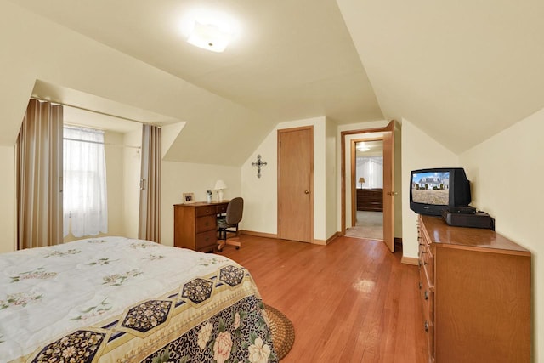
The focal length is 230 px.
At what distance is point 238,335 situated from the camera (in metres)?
1.20

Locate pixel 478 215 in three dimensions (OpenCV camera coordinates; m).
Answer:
(1.52, 0.25, 1.68)

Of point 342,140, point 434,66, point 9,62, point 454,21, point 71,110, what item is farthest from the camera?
point 342,140

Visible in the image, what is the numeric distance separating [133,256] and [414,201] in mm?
2728

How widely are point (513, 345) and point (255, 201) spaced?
167 inches

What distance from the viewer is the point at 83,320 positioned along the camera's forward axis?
2.63 feet

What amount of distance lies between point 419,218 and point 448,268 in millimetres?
1205

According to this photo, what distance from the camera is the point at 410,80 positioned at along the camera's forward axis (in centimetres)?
168

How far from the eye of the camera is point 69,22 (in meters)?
1.72

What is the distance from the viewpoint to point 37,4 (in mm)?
1529

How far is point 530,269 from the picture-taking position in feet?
3.70

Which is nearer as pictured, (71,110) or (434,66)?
(434,66)

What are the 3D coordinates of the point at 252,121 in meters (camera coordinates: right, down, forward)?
(-0.37, -1.10, 4.21)

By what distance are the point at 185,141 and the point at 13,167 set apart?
1.87 meters

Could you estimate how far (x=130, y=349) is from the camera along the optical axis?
0.78 metres

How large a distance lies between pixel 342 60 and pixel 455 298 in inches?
83.6

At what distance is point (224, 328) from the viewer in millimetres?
1128

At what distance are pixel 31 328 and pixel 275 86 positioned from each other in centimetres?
289

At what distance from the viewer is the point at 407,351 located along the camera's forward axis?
1571 mm

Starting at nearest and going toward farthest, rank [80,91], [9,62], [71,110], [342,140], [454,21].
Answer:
1. [454,21]
2. [9,62]
3. [80,91]
4. [71,110]
5. [342,140]

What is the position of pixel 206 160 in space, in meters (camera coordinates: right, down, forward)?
(-1.23, -0.40, 4.32)

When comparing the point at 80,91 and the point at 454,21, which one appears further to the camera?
the point at 80,91

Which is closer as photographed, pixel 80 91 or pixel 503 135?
pixel 503 135
